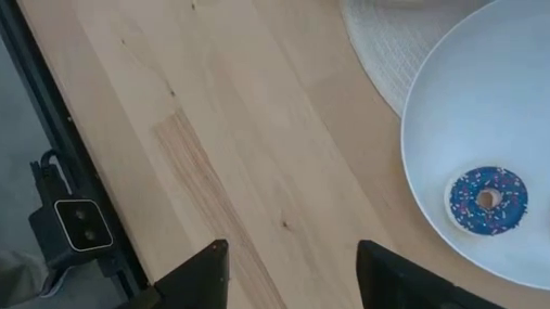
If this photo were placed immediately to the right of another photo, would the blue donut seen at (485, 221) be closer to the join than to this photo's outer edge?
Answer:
no
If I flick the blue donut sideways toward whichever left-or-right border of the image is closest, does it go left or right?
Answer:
right
